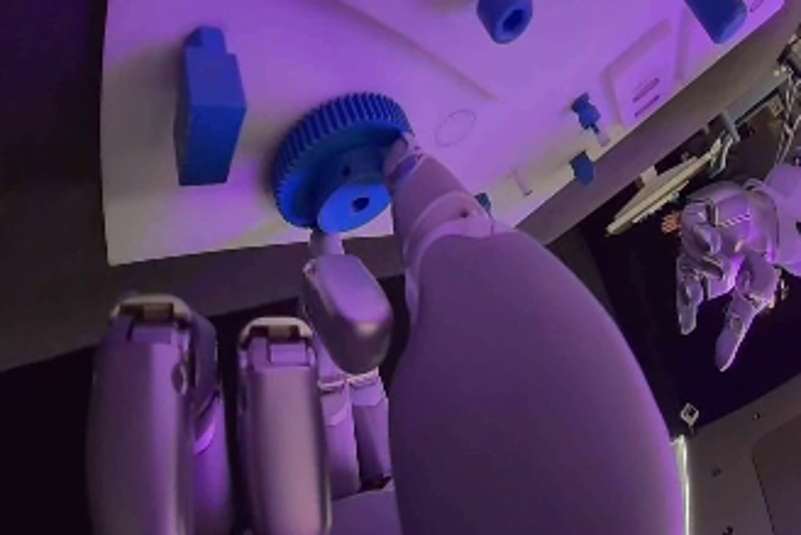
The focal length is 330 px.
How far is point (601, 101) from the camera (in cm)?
19.3
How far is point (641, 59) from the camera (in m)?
0.150
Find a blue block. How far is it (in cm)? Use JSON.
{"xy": [206, 108], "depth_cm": 5.4}
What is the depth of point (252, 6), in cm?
6.2
